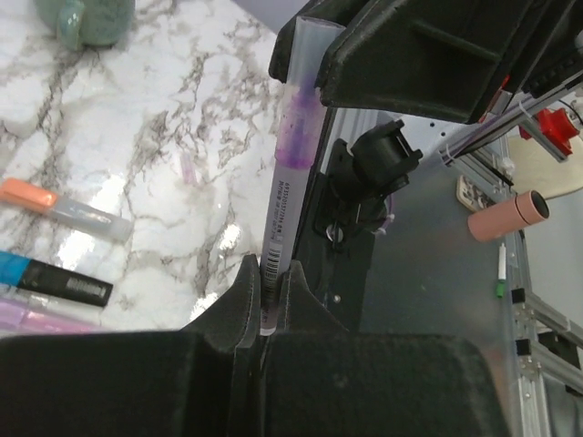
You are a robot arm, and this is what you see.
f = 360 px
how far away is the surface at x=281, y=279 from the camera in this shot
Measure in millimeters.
118 mm
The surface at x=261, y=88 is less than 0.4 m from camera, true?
no
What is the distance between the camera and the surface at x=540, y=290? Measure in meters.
2.34 m
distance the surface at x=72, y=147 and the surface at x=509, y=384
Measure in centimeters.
78 cm
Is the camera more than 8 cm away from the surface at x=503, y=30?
yes
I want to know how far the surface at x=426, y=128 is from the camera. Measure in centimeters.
45 cm
